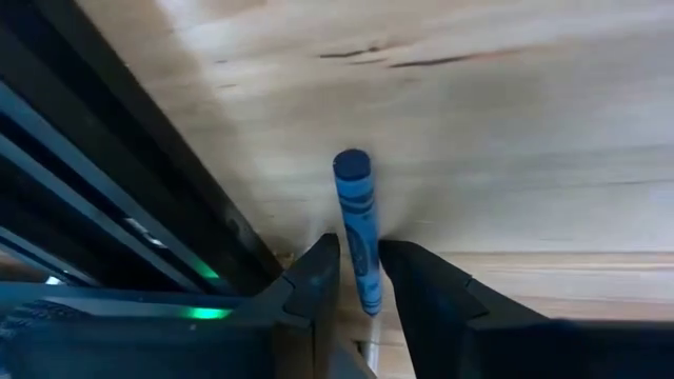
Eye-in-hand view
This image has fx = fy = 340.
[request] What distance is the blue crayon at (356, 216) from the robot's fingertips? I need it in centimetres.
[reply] 3.4 cm
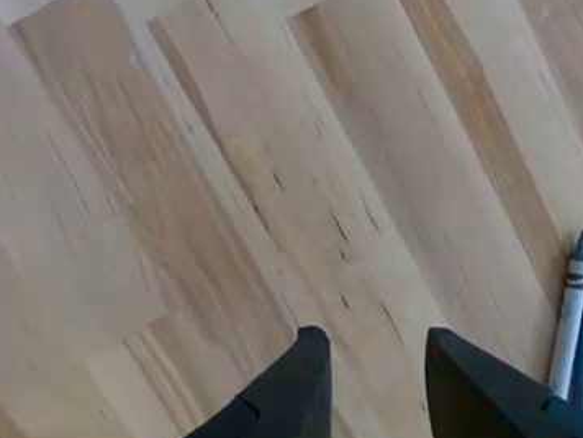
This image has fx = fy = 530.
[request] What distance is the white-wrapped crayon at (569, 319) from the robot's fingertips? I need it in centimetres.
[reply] 14.7 cm
